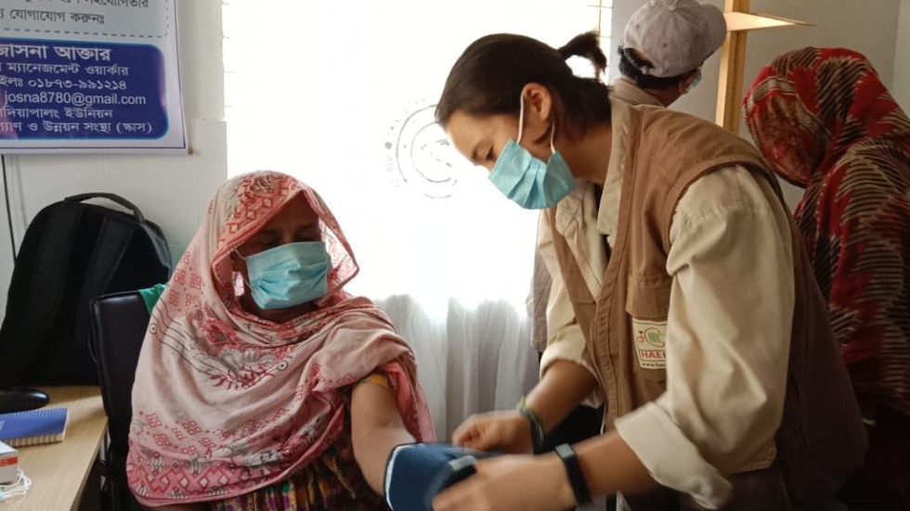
more remote of the black smartwatch and the patterned headscarf at x=253, y=364: the patterned headscarf
depth to the chair backrest: 1.9 m
farther one between the surface at x=502, y=81 and the surface at x=337, y=153: the surface at x=337, y=153
the surface at x=9, y=127 compared to the blue surgical face mask at x=531, y=173, nearer: the blue surgical face mask at x=531, y=173
the surface at x=436, y=373 camera depth: 2.4 m
